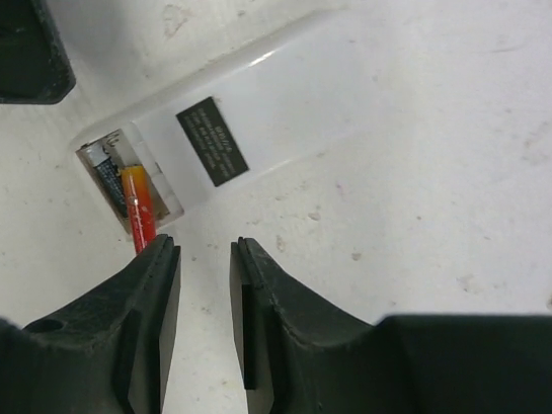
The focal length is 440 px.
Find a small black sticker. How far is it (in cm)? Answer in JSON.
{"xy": [205, 128], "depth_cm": 18.4}
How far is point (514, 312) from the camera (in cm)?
27.2
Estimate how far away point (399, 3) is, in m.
0.192
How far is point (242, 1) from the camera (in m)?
0.184
